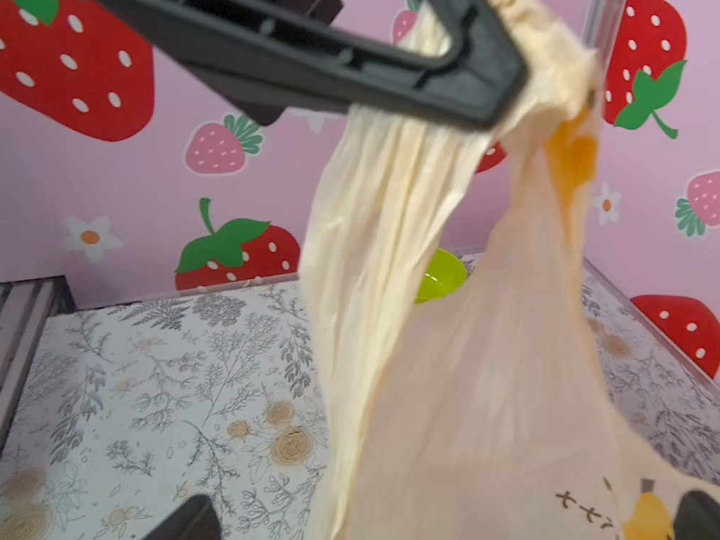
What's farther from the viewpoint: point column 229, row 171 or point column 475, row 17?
point column 229, row 171

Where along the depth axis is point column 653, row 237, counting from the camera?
24.3 inches

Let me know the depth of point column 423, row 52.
3.9 inches

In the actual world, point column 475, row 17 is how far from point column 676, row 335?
26.4 inches

